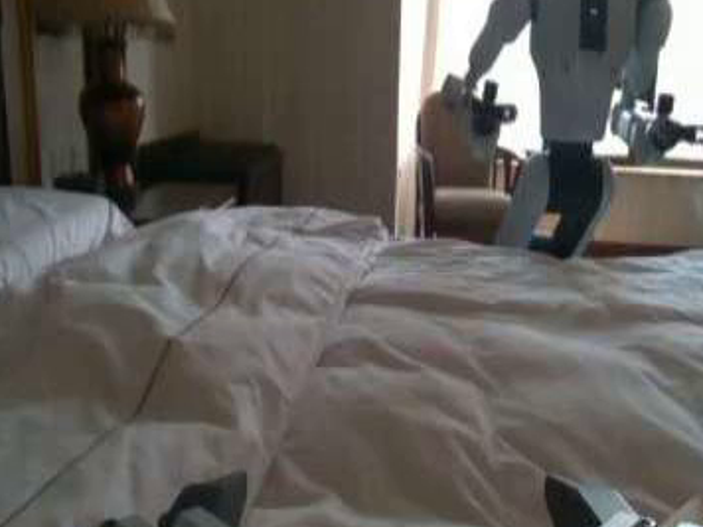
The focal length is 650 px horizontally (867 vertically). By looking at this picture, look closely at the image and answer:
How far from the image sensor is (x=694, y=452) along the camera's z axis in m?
0.764

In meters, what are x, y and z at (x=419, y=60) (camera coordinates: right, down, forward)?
(0.447, -0.985, 4.160)

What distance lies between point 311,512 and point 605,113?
1557 mm

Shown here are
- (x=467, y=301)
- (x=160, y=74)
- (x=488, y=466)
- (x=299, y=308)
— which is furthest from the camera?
(x=160, y=74)

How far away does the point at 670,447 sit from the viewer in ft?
2.549

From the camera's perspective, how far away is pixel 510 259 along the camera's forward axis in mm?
1625

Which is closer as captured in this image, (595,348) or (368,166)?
(595,348)

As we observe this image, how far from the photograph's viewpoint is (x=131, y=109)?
85.02 inches

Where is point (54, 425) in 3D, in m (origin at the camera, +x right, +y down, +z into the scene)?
(-0.329, 0.135, 0.718)

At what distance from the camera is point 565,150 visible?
1.922 metres

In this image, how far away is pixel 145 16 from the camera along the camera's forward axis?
205.9 centimetres

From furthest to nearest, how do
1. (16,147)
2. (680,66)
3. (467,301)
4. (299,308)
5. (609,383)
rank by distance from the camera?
(680,66), (16,147), (467,301), (299,308), (609,383)

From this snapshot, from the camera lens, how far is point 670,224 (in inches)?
174.63

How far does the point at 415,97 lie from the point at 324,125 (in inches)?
30.58

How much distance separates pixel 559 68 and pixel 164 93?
2.016 meters

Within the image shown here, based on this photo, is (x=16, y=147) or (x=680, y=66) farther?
(x=680, y=66)

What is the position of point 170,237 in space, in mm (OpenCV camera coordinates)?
(-353, -38, 1272)

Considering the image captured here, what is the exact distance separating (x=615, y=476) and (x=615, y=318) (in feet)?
1.772

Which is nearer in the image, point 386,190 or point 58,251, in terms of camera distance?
point 58,251

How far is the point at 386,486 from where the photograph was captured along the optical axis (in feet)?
2.358

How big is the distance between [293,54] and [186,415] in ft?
9.724

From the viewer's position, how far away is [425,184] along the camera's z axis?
350.8cm

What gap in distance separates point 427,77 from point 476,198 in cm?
110.5
